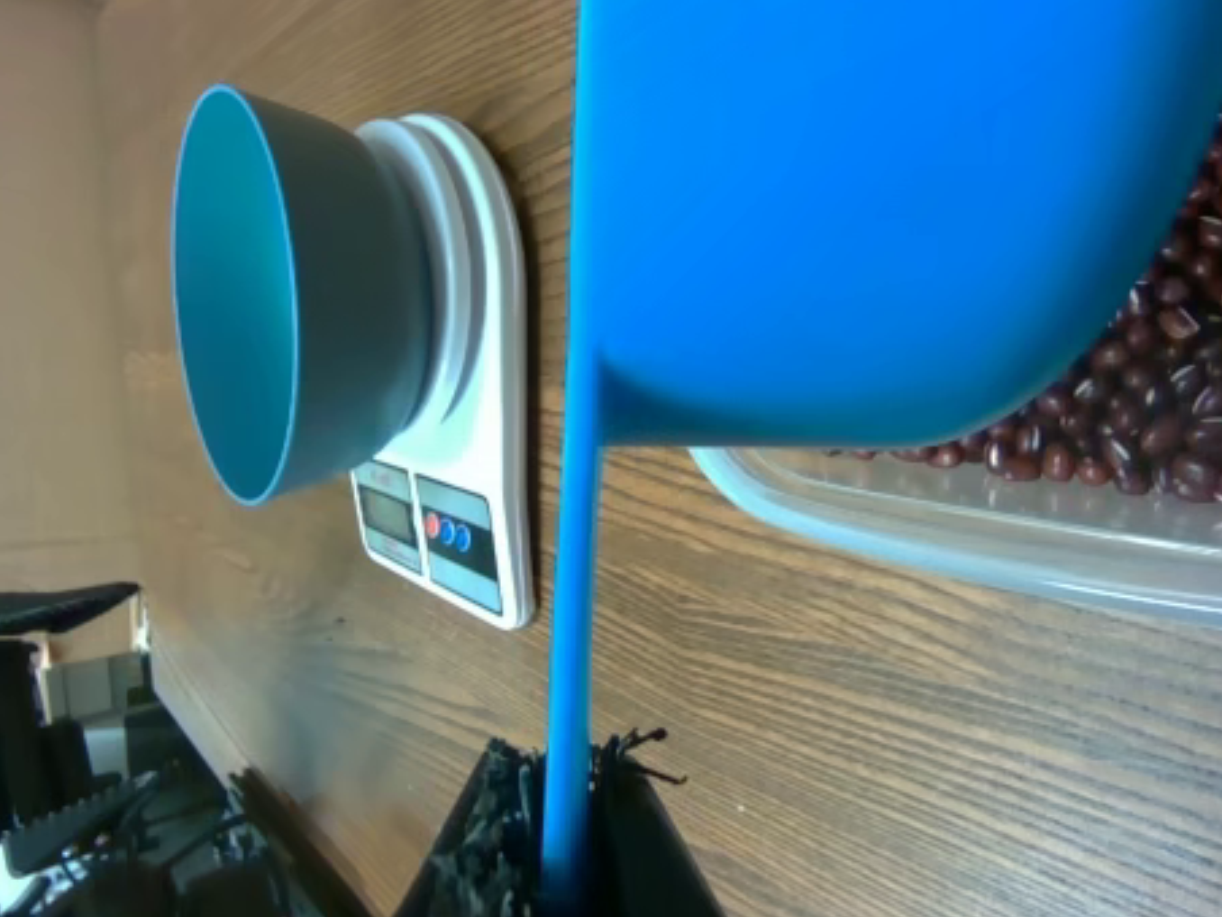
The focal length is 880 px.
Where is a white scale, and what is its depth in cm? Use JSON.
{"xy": [439, 490], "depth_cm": 40.2}
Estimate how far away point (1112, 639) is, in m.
0.200
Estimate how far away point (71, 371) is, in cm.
103.8
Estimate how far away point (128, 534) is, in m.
1.111
